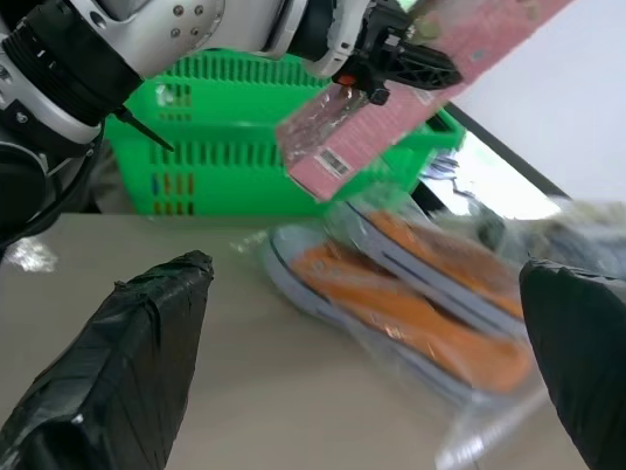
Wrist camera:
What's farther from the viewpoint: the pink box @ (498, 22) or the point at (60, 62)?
The pink box @ (498, 22).
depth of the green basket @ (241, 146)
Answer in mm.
~465 millimetres.
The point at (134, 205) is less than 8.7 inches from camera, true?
No.
